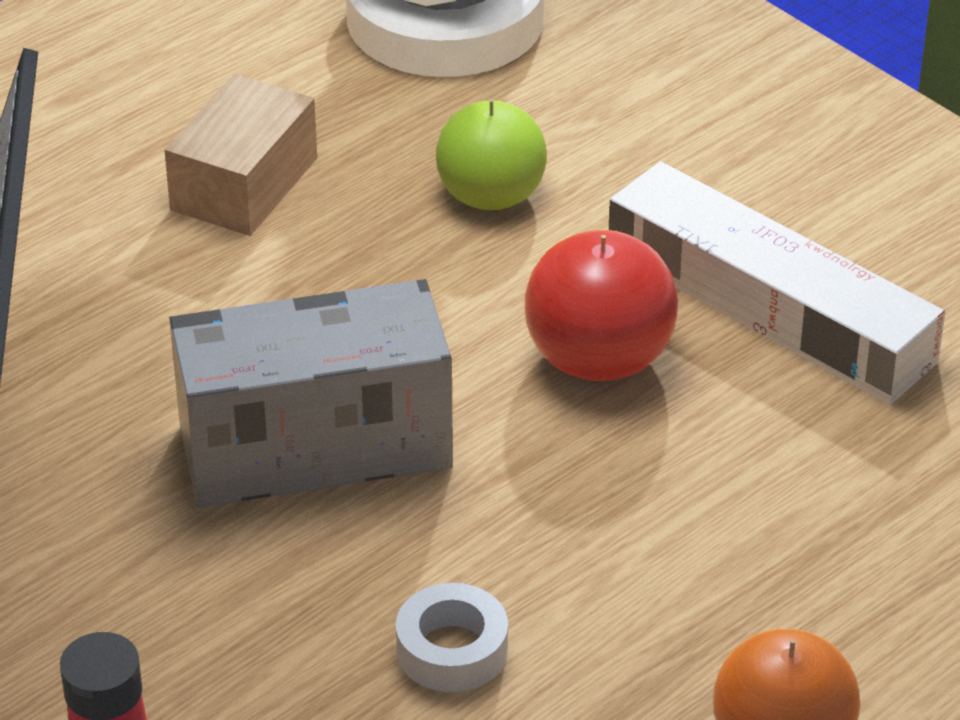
The depth at the spot at pixel x=29, y=188 is 1.68 metres.
In this photo, of the box seen at x=313, y=392 and the spot at pixel x=599, y=179, the more distant one is the spot at pixel x=599, y=179.
As the crow flies, the box seen at x=313, y=392 to the block seen at x=241, y=154 is 0.23 metres.
The block seen at x=241, y=154 is at a depth of 1.63 metres.
